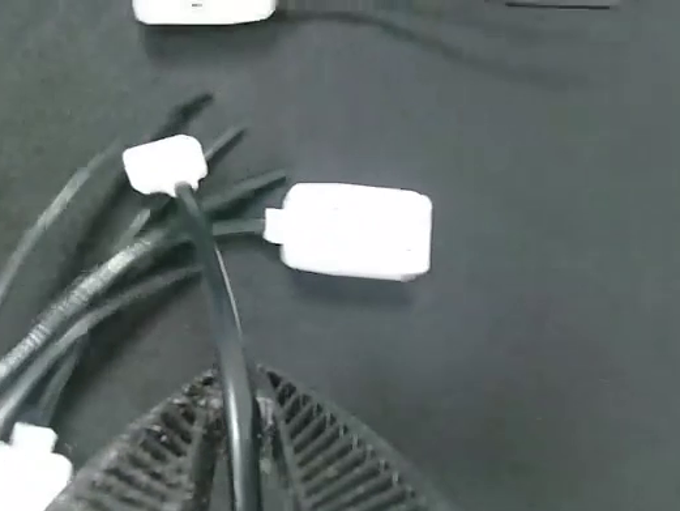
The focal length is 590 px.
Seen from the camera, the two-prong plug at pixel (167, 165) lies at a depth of 18.9cm.
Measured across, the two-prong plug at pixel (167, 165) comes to 2.6cm.
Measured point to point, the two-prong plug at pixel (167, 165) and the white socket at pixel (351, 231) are 6.5cm apart.
